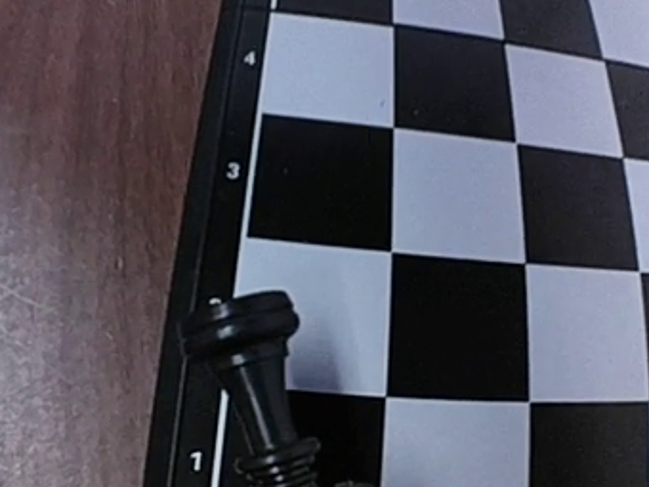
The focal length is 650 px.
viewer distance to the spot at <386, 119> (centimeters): 15.3
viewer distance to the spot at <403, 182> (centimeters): 14.7
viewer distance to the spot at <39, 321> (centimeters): 14.0
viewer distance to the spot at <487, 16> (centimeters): 17.0
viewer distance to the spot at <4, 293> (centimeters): 14.1
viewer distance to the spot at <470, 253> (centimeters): 14.3
